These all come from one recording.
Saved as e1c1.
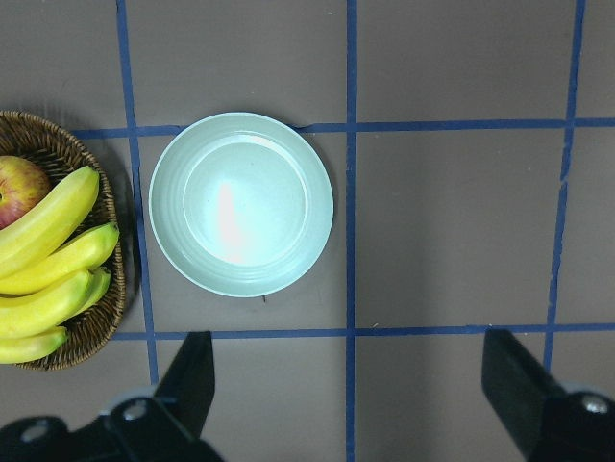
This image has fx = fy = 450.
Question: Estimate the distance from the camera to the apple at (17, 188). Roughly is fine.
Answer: Approximately 43 centimeters

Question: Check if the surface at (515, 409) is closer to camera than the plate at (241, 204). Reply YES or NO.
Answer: YES

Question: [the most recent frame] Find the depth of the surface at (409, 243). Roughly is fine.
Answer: Approximately 51 centimeters

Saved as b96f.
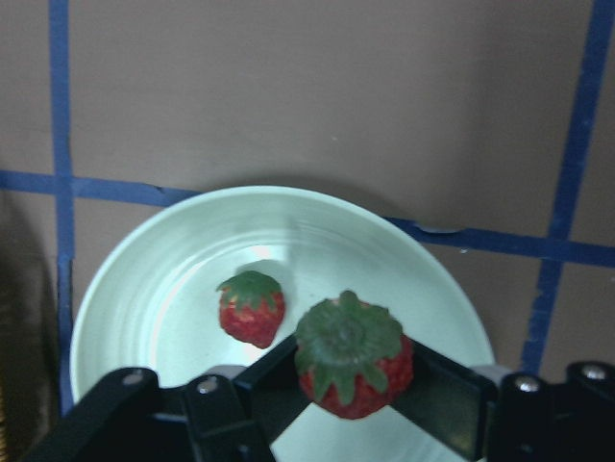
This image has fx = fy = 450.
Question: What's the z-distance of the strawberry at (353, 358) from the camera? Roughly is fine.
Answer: Approximately 12 centimeters

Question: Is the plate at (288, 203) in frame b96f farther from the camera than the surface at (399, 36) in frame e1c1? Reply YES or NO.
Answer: NO

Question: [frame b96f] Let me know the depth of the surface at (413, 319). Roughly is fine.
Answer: Approximately 20 centimeters

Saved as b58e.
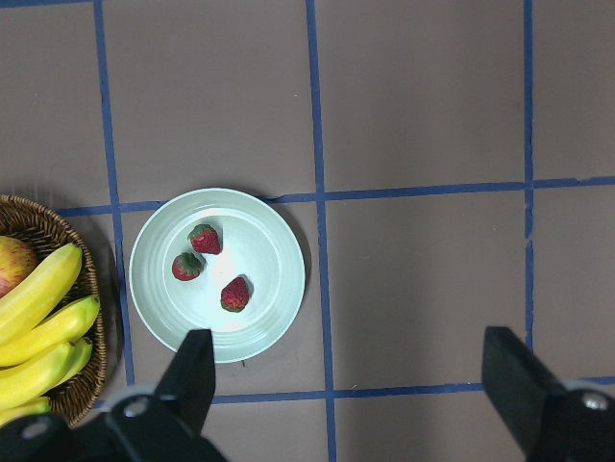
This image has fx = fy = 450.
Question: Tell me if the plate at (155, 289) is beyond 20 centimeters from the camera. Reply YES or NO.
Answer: YES

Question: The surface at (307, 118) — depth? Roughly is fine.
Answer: Approximately 51 centimeters

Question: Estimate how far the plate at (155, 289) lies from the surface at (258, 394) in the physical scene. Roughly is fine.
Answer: Approximately 17 centimeters

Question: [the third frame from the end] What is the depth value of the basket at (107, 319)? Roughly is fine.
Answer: Approximately 50 centimeters

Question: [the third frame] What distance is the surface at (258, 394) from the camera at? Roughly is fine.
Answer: Approximately 54 centimeters

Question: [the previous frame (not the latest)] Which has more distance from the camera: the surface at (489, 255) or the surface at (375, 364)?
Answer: The surface at (489, 255)

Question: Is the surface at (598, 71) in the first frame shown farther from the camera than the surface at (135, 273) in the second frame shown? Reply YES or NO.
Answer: YES

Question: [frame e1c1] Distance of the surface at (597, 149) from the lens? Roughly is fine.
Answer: Approximately 49 centimeters

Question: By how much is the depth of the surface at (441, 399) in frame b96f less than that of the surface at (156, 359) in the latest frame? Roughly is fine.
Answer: 42 centimeters

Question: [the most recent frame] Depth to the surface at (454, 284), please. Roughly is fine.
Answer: Approximately 52 centimeters

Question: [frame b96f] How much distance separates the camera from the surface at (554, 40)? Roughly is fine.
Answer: Approximately 19 centimeters

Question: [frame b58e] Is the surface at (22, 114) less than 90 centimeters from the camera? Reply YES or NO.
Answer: YES

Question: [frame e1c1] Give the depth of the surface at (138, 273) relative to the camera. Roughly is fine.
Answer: Approximately 52 centimeters

